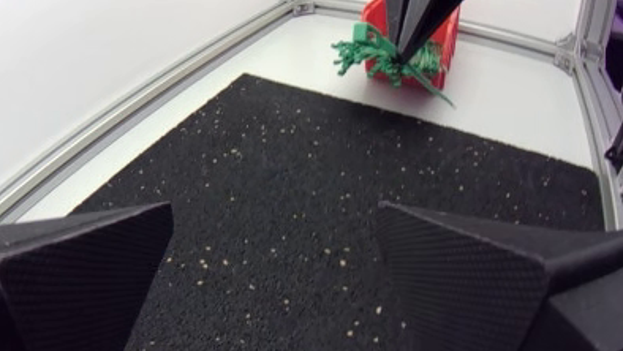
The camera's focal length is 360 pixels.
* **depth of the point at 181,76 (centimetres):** 57.5
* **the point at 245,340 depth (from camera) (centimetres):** 27.6
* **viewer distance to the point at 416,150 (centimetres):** 43.9
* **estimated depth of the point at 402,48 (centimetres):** 15.0
